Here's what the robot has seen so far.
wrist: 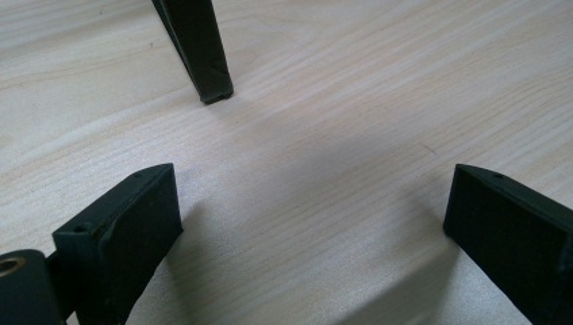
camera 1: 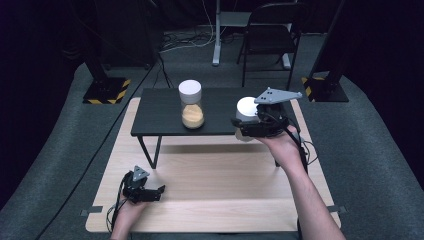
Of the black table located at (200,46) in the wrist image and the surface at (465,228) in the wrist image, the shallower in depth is the surface at (465,228) in the wrist image.
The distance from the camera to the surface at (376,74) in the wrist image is 16.2 cm.
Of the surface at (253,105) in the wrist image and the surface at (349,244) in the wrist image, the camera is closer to the surface at (349,244) in the wrist image.
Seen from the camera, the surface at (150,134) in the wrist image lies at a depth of 14.3 cm.
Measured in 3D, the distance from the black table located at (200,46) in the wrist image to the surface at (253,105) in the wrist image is 4.0 cm.
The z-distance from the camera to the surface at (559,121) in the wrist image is 14.8 cm.
